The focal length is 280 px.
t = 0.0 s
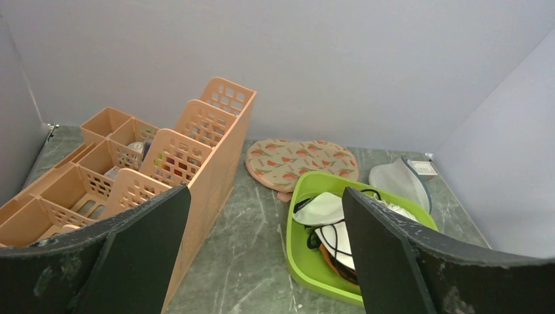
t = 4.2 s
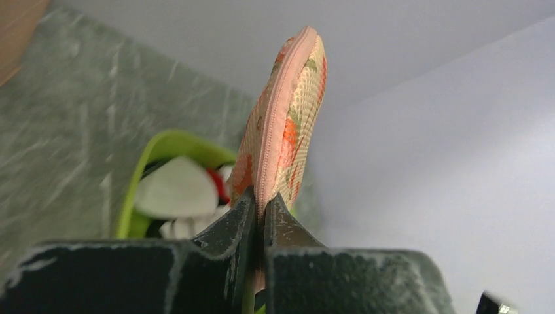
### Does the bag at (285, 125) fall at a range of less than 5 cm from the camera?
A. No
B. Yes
A

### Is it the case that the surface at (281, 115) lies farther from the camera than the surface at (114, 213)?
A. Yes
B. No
B

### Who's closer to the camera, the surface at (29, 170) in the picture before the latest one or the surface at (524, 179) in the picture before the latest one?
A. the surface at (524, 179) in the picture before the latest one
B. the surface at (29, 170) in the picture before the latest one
B

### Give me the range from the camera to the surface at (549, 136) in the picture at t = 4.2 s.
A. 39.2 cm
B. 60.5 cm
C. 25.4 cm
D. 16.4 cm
B

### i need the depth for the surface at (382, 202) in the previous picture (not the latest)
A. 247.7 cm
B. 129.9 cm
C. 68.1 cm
C

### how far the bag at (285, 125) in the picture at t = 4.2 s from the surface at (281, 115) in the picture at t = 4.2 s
0.5 cm.

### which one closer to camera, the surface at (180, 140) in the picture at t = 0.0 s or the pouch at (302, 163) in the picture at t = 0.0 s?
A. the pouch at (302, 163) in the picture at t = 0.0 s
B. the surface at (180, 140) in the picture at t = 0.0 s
B

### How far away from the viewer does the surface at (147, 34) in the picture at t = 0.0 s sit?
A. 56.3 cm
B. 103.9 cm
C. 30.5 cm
A

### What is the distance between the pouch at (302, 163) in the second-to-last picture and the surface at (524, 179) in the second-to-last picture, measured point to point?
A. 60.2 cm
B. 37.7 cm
A

